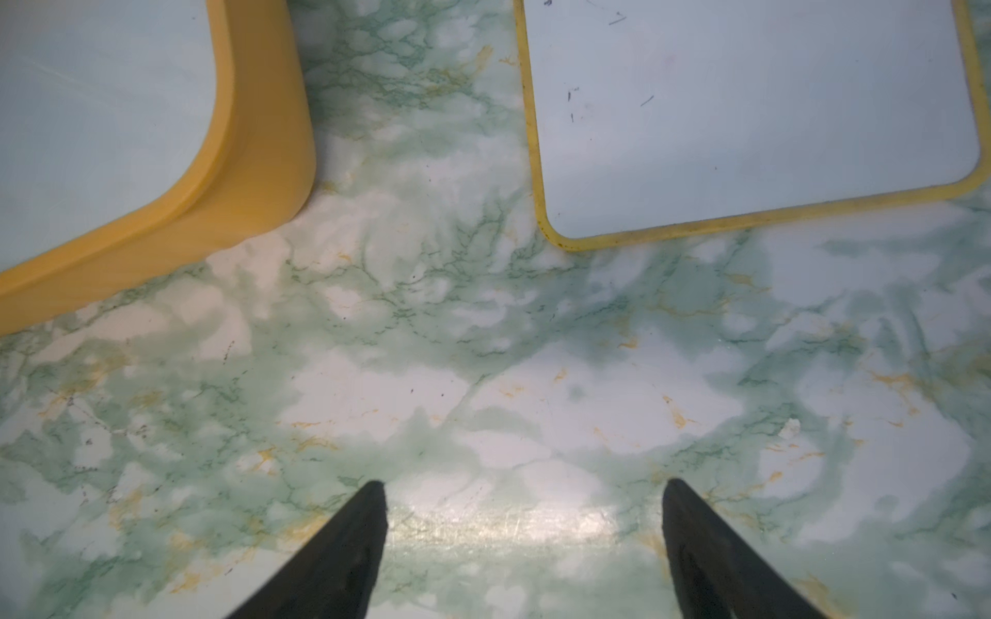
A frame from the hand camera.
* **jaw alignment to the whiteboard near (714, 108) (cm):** right 10.2; up 9.2
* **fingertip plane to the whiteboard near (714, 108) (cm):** 14.0
